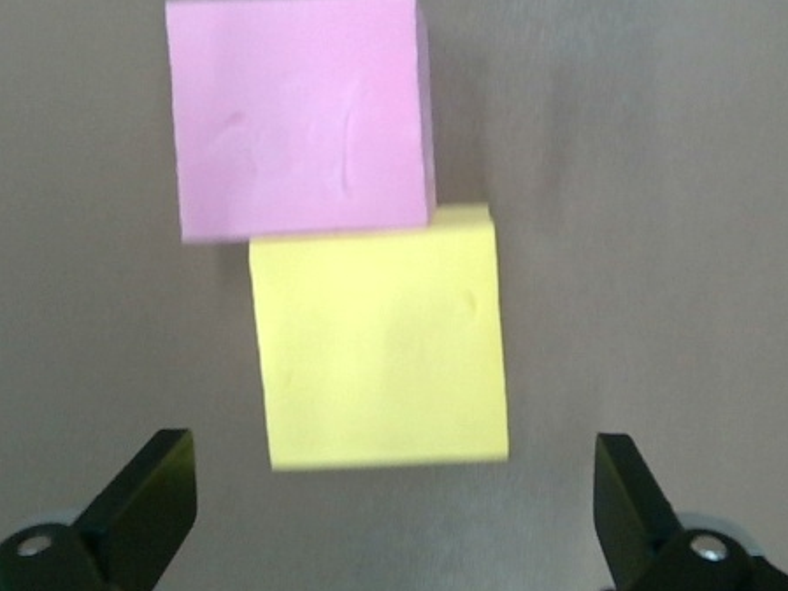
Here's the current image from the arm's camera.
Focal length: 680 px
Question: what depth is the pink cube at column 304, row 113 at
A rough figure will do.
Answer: 17 cm

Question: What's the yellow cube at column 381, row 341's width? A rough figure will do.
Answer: 6 cm

